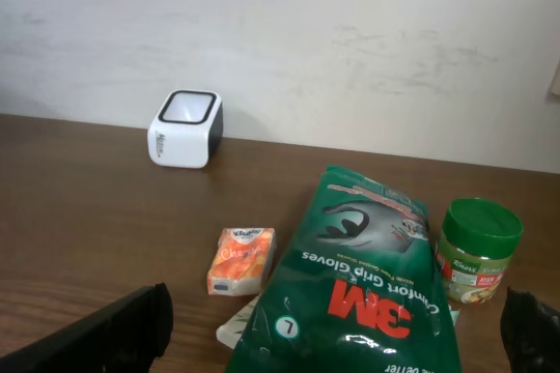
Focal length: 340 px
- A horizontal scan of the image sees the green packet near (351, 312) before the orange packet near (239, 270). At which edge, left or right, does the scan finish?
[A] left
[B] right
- [A]
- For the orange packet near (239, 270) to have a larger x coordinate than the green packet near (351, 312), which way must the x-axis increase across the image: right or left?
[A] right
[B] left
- [B]
